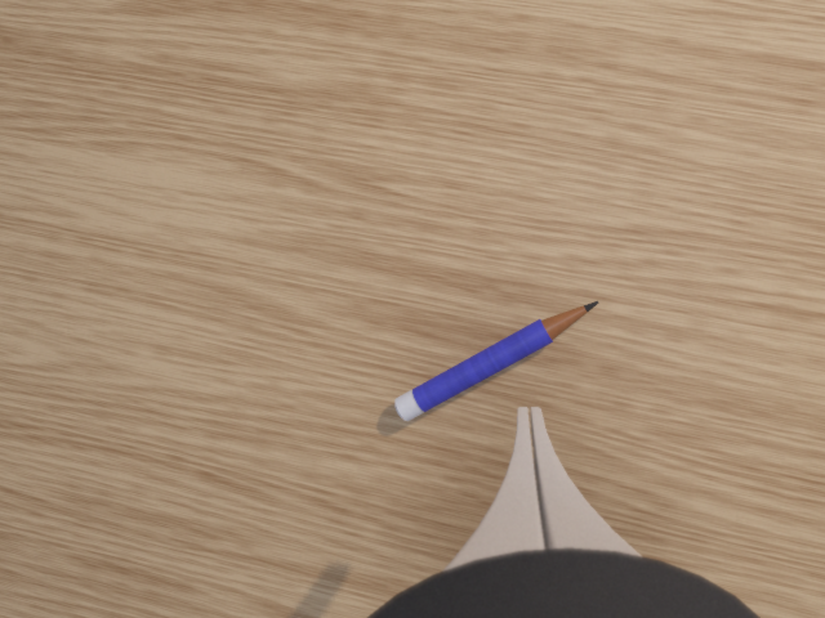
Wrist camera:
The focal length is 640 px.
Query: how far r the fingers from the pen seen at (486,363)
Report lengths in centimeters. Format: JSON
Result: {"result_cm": 6.6}
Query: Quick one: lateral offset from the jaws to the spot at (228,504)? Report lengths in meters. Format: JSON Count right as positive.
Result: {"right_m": -0.121}
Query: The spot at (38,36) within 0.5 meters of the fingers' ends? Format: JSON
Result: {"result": true}
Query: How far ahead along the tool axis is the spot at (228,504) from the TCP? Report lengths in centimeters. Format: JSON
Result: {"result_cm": 5.9}
